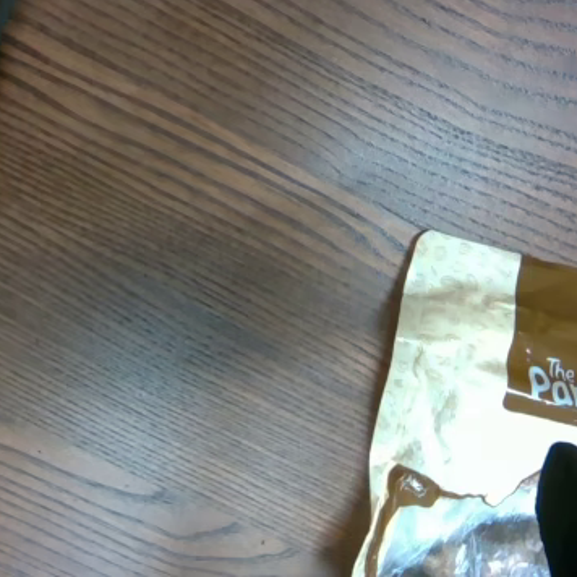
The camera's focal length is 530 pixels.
the tan pouch at column 551, row 352 lateral displacement: 0.119 m right
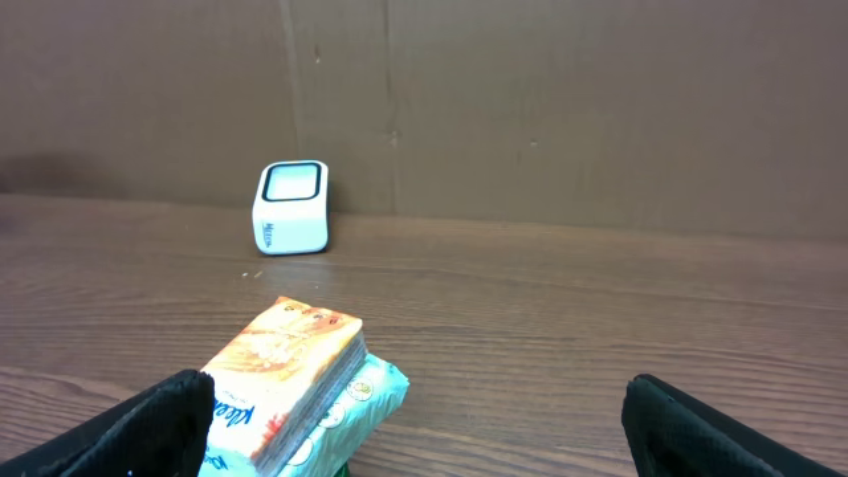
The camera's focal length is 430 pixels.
the pale green plastic packet at column 369, row 399 lateral displacement: 0.024 m left
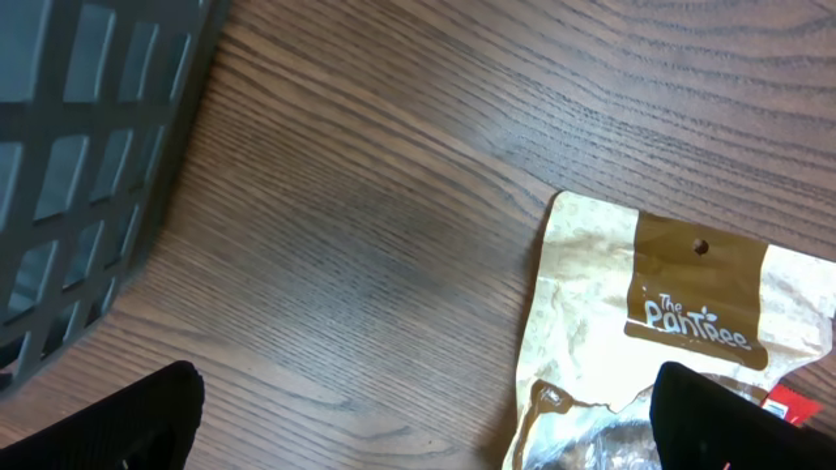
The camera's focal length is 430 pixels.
the tan pouch at column 662, row 289 lateral displacement: 0.119 m right
